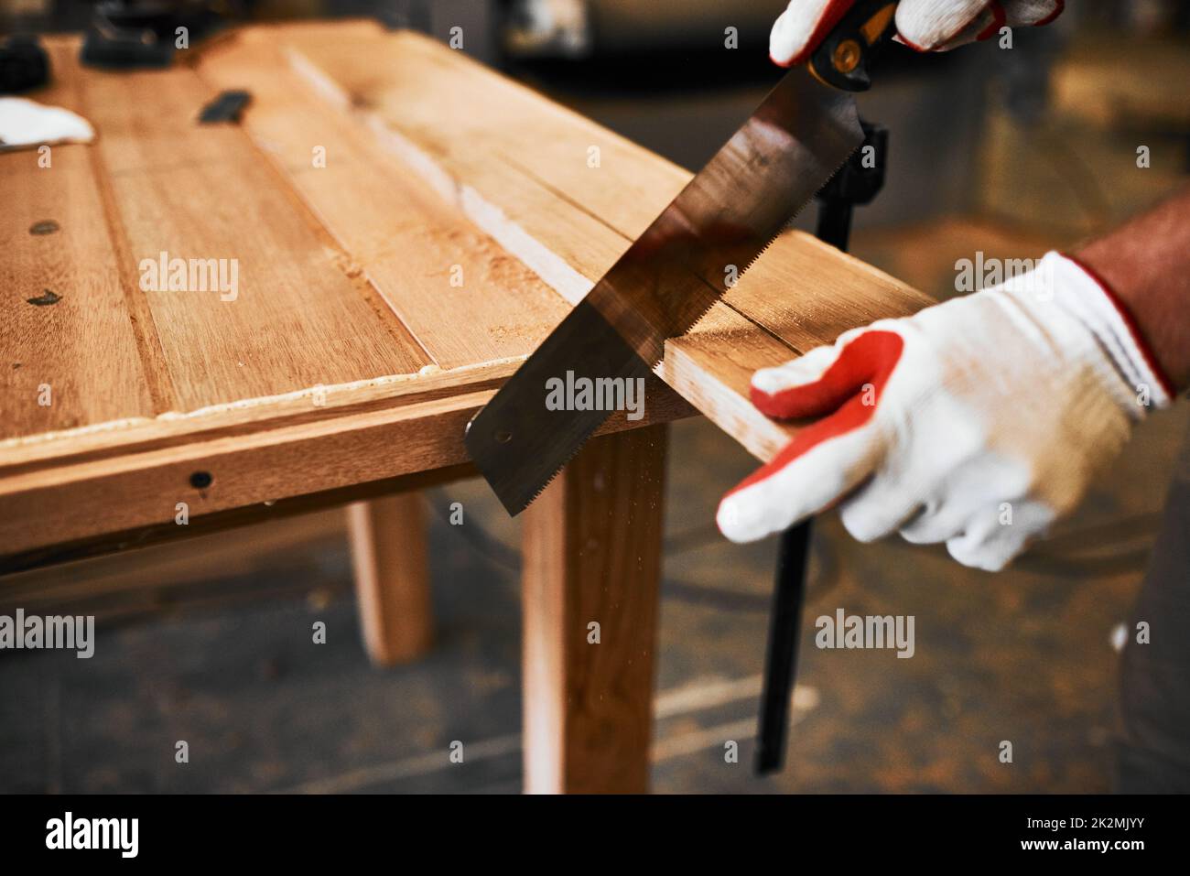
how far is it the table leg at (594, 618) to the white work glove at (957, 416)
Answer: Roughly 14.8 inches.
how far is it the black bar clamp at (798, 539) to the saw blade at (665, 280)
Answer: Roughly 12.5 inches.
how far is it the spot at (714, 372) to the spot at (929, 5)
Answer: Roughly 8.0 inches.
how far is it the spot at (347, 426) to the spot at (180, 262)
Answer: Roughly 8.3 inches.
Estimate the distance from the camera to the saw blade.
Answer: Roughly 29.3 inches.
